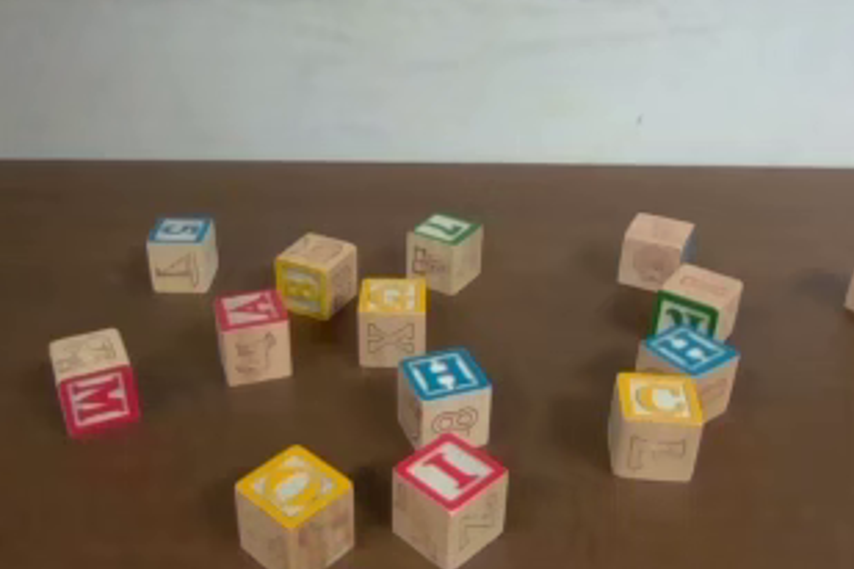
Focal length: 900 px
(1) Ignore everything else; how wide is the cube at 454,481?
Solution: Just about 4.3 centimeters.
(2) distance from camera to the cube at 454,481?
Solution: Roughly 31.2 centimeters from the viewpoint.
